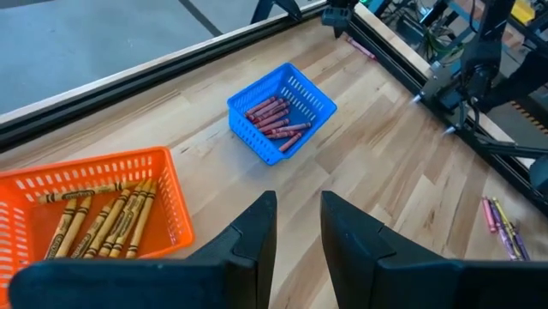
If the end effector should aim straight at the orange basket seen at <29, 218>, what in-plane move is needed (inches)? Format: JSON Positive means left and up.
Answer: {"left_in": 10.0, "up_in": -3.7}
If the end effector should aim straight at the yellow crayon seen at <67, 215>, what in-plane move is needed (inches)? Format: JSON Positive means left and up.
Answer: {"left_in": 8.8, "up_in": -3.8}
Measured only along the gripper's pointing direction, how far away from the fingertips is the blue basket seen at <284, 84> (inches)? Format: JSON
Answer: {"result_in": 15.5}
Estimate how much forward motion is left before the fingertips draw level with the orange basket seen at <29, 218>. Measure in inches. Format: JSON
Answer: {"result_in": 5.3}
